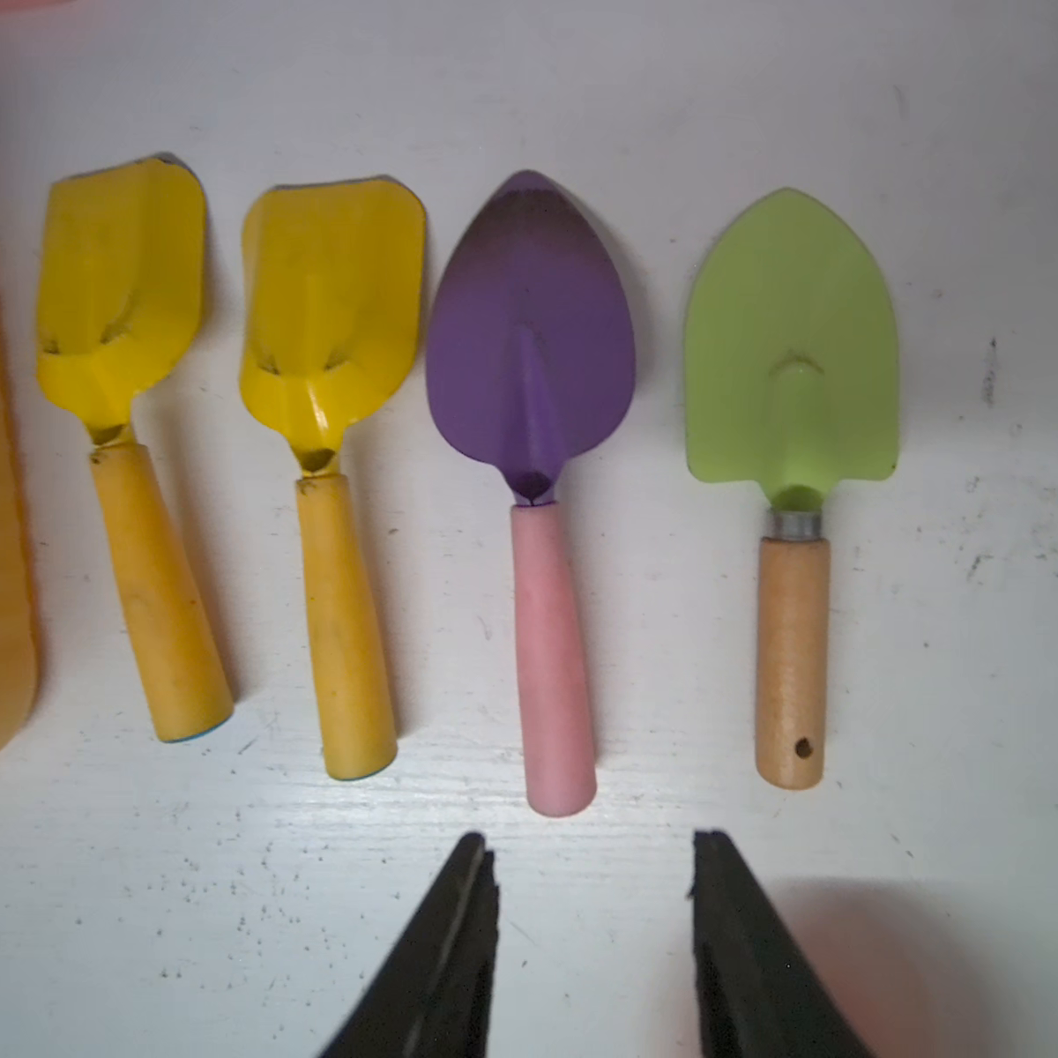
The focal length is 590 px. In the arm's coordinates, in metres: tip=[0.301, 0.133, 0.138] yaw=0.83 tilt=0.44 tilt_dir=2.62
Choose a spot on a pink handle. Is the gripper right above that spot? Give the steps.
Pink handle: pixel (555, 662)
Where the gripper would land: (624, 655)
Error right in the picture ~ -0.023 m
Error up in the picture ~ 0.002 m
Picture right, in the arm's axes = (cos(yaw), sin(yaw)) = (cos(0.83), sin(0.83)) = (0.675, 0.738)
Picture up, in the arm's axes = (-sin(yaw), cos(yaw)) = (-0.738, 0.675)
Move = error right * picture right + error up * picture up = -0.023 * (0.675, 0.738) + 0.002 * (-0.738, 0.675) = (-0.017, -0.016) m
Target = tip + move = (0.301, 0.133) + (-0.017, -0.016) = (0.284, 0.117) m
Distance to move = sqrt((-0.017)**2 + (-0.016)**2) = 0.023 m
Lined up (within 0.02 m)? 0.023 >= 0.02, so no
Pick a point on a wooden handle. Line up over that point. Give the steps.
Wooden handle: pixel (793, 657)
Where the gripper would land: (624, 655)
Error right in the picture ~ 0.056 m
Error up in the picture ~ 0.007 m
Picture right, in the arm's axes = (cos(yaw), sin(yaw)) = (cos(0.83), sin(0.83)) = (0.675, 0.738)
Picture up, in the arm's axes = (-sin(yaw), cos(yaw)) = (-0.738, 0.675)
Move = error right * picture right + error up * picture up = 0.056 * (0.675, 0.738) + 0.007 * (-0.738, 0.675) = (0.033, 0.046) m
Target = tip + move = (0.301, 0.133) + (0.033, 0.046) = (0.334, 0.179) m
Distance to move = sqrt(0.033**2 + 0.046**2) = 0.057 m
Lined up before moving (within 0.02 m)? 0.057 >= 0.02, so no
